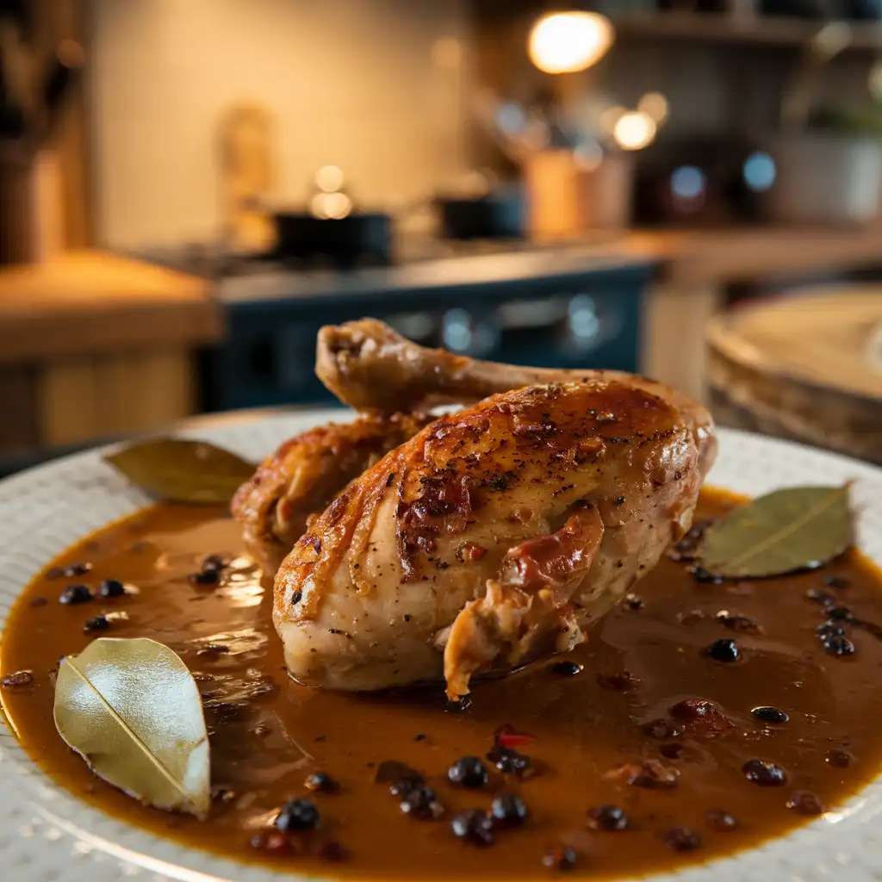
the bay leaf at pixel (138, 721) depth from viewpoint	17 in
the roasted chicken leg quarter at pixel (492, 534) camera depth	18 in
